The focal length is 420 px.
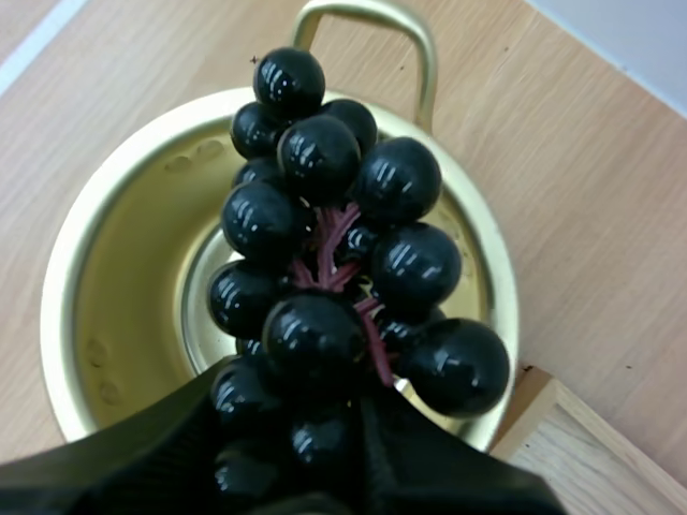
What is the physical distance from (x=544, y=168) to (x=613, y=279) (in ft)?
0.212

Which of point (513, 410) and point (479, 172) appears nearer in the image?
point (513, 410)

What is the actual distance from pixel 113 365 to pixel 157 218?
0.062m

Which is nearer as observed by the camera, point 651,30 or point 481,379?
point 481,379

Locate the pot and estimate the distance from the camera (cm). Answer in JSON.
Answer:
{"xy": [119, 279], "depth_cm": 17.0}

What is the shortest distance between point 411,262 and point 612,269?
163mm

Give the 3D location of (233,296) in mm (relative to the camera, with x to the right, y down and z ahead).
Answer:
(-27, 9, 100)

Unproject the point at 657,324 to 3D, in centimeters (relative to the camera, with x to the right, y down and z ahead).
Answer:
(15.2, 3.1, 20.2)

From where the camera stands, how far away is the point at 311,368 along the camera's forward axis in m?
0.085

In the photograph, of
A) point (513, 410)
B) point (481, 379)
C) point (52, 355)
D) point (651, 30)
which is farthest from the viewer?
point (651, 30)

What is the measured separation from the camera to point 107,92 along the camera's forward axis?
229 millimetres

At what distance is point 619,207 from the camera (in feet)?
0.683

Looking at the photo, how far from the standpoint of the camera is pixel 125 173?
5.97 inches

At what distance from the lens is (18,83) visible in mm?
233

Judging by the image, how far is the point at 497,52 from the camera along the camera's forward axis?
219 mm

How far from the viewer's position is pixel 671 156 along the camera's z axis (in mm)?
209

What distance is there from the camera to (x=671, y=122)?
21.0 cm

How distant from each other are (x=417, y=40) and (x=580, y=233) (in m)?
0.134

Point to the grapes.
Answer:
[333,273]
